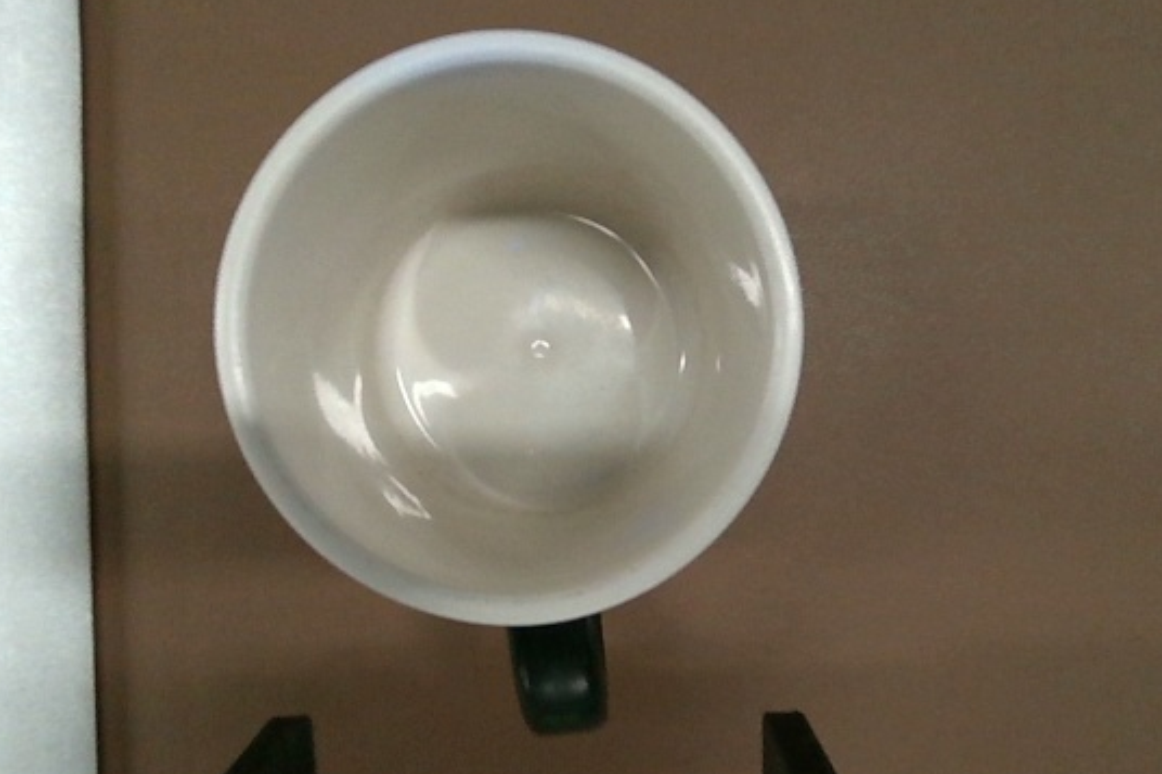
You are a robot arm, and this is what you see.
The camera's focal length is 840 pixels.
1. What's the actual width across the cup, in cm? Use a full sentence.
The estimated width of the cup is 9.5 centimeters.
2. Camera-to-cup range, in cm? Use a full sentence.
The range from the camera to the cup is 21.8 centimeters.
